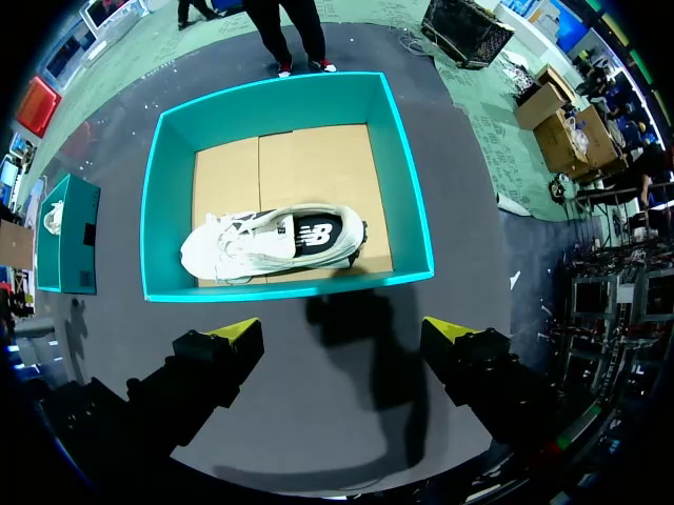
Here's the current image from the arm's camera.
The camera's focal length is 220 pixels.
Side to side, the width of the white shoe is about 7.9 centimetres.
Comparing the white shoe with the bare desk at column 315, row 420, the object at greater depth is the bare desk.
